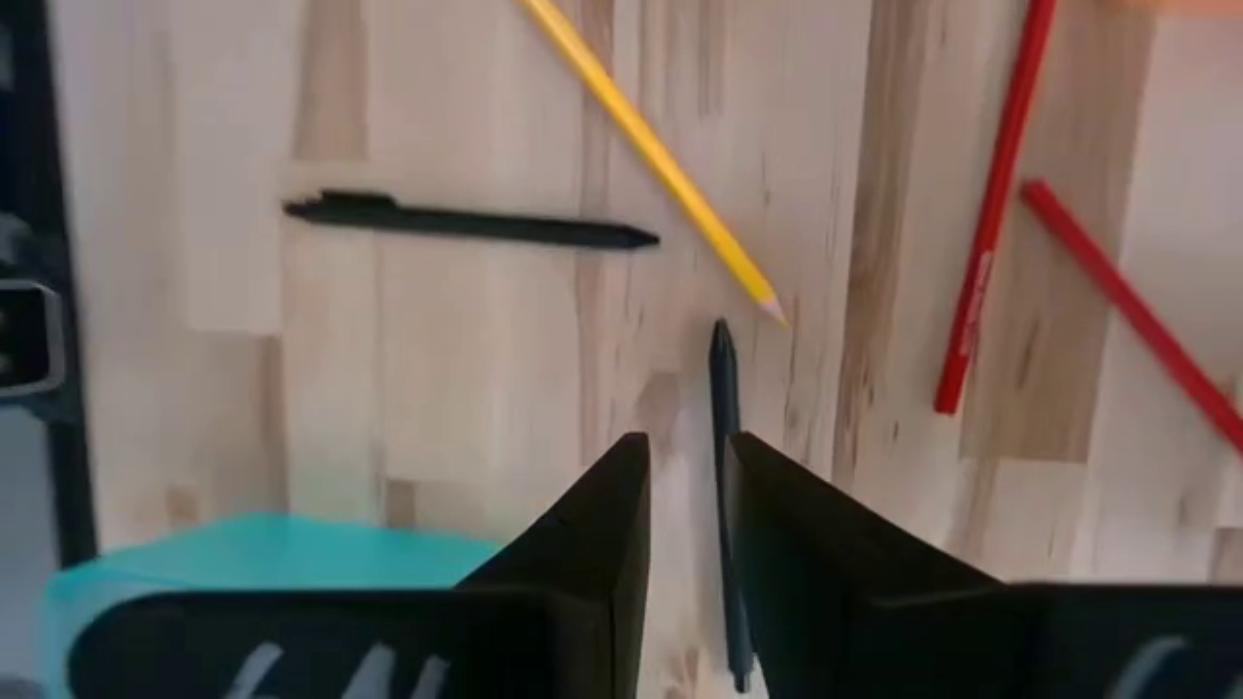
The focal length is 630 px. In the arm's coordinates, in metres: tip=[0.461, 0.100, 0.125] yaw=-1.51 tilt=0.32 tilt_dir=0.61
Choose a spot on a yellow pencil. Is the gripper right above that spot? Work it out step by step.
Yellow pencil: at (735, 265)
Spot straight below the gripper: (718, 369)
Gap right in the picture ≈ 0.005 m
Gap up in the picture ≈ 0.038 m
Picture right, in the arm's axes = (cos(yaw), sin(yaw)) = (cos(-1.51), sin(-1.51)) = (0.061, -0.998)
Picture up, in the arm's axes = (-sin(yaw), cos(yaw)) = (0.998, 0.061)
Move = gap right * picture right + gap up * picture up = 0.005 * (0.061, -0.998) + 0.038 * (0.998, 0.061) = (0.038, -0.003) m
Target = tip + move = (0.461, 0.100) + (0.038, -0.003) = (0.499, 0.097) m
Distance to move = sqrt(0.038^2 + (-0.003)^2) = 0.038 m
Lined up (within 0.02 m)? 0.038 >= 0.02, so no
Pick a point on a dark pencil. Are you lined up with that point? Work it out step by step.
Dark pencil: at (360, 210)
Spot straight below the gripper: (718, 369)
Gap right in the picture ≈ -0.139 m
Gap up in the picture ≈ 0.059 m
Picture right, in the arm's axes = (cos(yaw), sin(yaw)) = (cos(-1.51), sin(-1.51)) = (0.061, -0.998)
Picture up, in the arm's axes = (-sin(yaw), cos(yaw)) = (0.998, 0.061)
Move = gap right * picture right + gap up * picture up = -0.139 * (0.061, -0.998) + 0.059 * (0.998, 0.061) = (0.050, 0.142) m
Target = tip + move = (0.461, 0.100) + (0.050, 0.142) = (0.511, 0.242) m
Distance to move = sqrt(0.050^2 + 0.142^2) = 0.151 m
Lined up (within 0.02 m)? 0.151 >= 0.02, so no
